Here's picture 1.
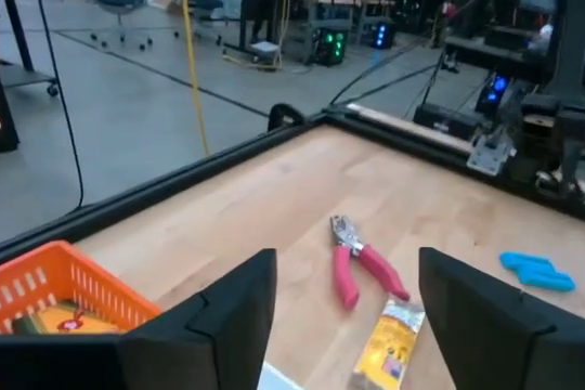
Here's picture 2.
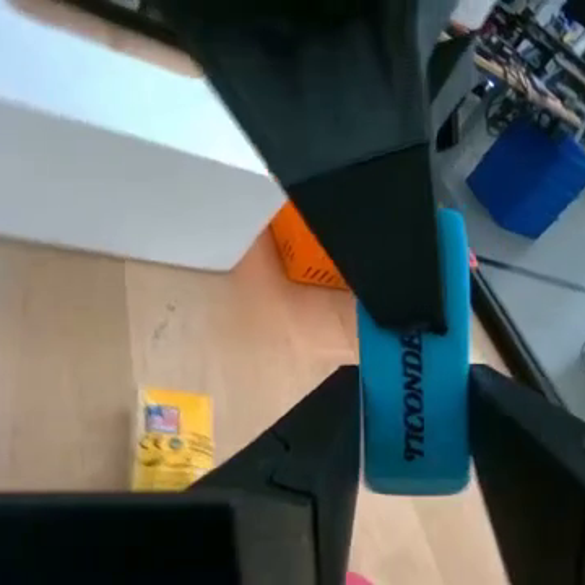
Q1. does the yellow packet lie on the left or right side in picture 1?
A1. Right

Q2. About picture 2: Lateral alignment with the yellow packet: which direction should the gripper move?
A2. Left

